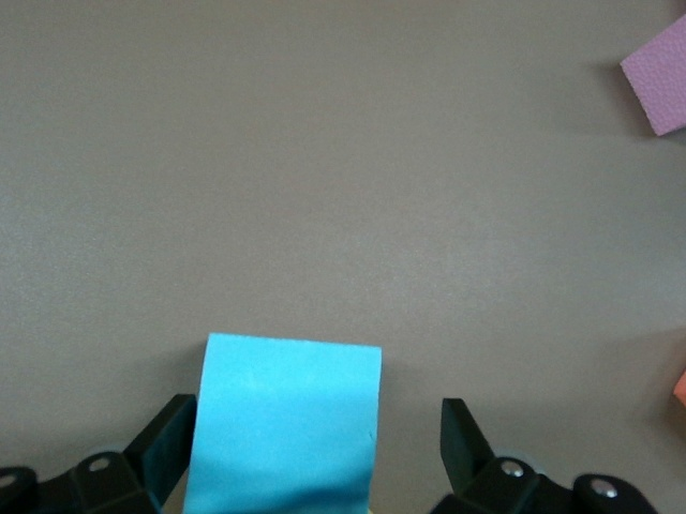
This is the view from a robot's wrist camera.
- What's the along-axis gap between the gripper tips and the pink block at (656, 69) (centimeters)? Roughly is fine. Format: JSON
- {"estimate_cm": 12}
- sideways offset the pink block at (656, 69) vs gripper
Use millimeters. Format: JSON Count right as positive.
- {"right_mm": 215}
